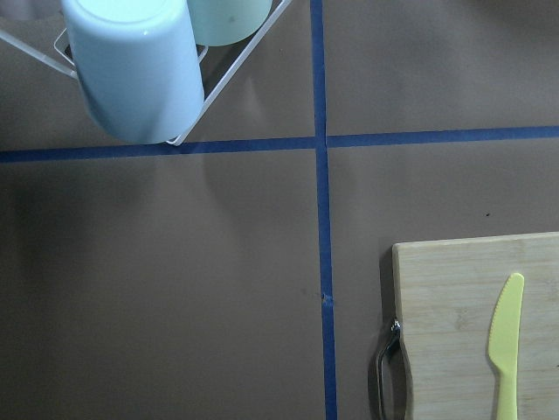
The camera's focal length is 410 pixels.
- point x=42, y=111 z distance from camera: 35 cm
- camera-to-point x=86, y=83 distance: 22 cm
- depth reading for point x=382, y=251: 34 cm
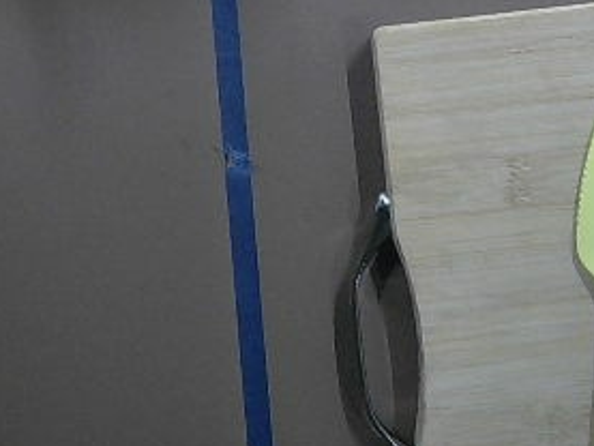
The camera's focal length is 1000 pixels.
- point x=305, y=374 z distance from camera: 39 cm
- camera-to-point x=380, y=264 distance: 38 cm
- depth reading for point x=477, y=318: 37 cm
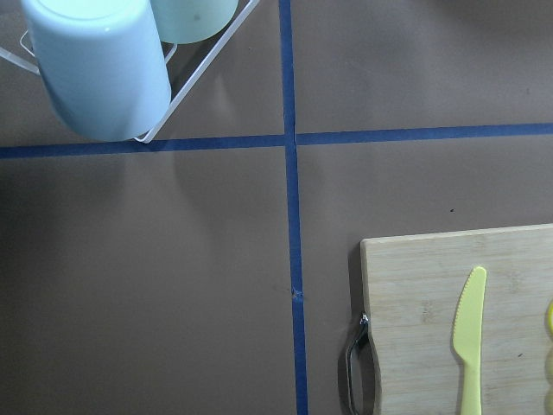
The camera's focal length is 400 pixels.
- point x=453, y=53 z distance from camera: 34 cm
- camera-to-point x=137, y=21 distance: 20 cm
- depth reading for point x=346, y=213: 34 cm
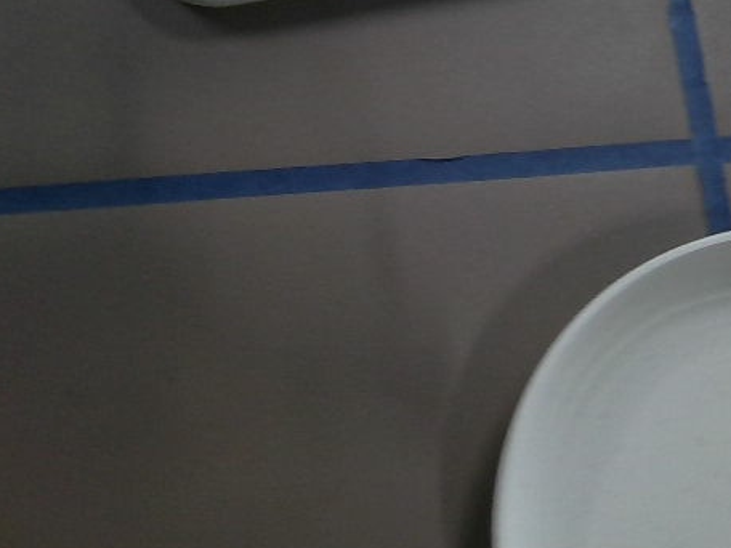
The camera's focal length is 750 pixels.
- point x=45, y=58 z distance from camera: 29 cm
- camera-to-point x=205, y=157 distance: 28 cm
- depth reading for point x=153, y=21: 29 cm
